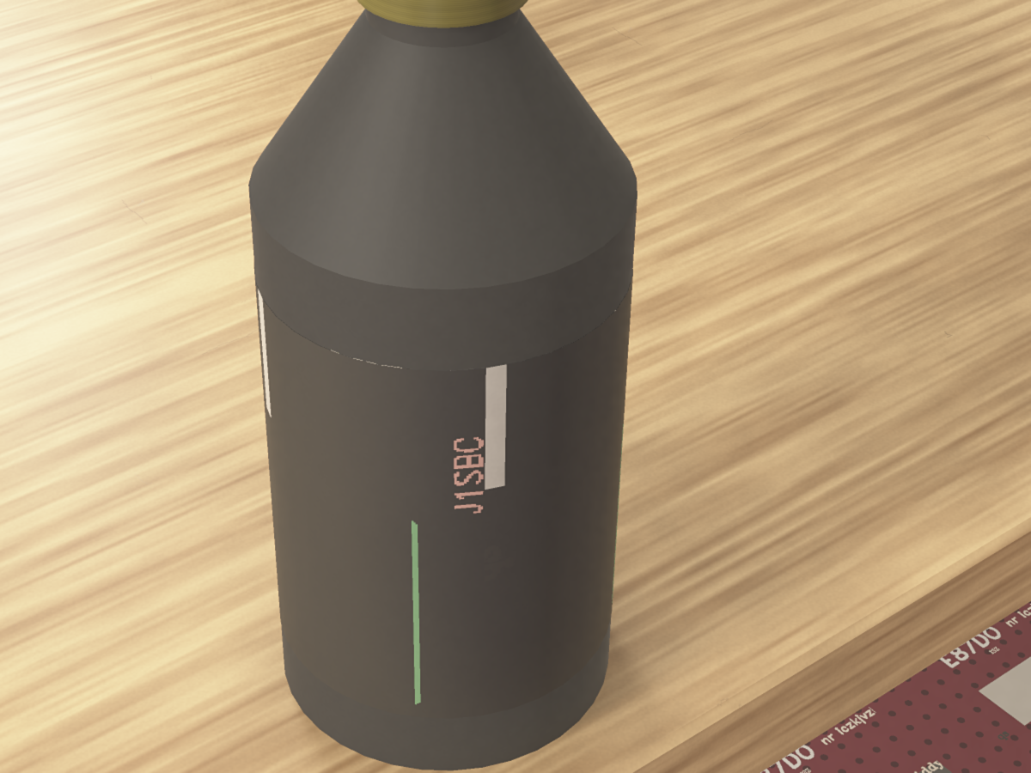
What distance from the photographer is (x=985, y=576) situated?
0.454 metres

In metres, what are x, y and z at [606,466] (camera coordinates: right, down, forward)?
(0.017, 0.015, 0.370)

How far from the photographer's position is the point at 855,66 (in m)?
0.639

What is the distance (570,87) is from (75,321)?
0.218 m

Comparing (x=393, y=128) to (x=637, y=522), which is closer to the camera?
(x=393, y=128)

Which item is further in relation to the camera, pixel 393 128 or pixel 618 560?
pixel 618 560

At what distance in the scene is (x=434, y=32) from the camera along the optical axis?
319mm

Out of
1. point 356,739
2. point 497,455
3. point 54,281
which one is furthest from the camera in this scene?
point 54,281

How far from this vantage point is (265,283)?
34.6 cm

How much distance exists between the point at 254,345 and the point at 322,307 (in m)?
0.179

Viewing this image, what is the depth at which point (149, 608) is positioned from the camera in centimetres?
42.9

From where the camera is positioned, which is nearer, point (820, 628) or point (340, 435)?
point (340, 435)

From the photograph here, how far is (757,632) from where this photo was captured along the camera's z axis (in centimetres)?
42.6

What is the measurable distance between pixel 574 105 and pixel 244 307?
0.204 metres

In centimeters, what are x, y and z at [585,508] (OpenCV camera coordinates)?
(1.3, 2.3, 36.8)

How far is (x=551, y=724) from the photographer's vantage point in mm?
396

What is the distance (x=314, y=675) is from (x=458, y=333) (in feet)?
0.317

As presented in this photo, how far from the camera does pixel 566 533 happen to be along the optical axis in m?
0.367

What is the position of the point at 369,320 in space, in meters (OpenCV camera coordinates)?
(-0.025, -0.011, 0.330)

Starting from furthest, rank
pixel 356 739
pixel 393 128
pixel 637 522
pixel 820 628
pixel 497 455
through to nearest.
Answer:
pixel 637 522
pixel 820 628
pixel 356 739
pixel 497 455
pixel 393 128

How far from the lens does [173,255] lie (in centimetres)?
54.2

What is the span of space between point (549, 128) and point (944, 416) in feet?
0.641

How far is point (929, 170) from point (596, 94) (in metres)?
0.108
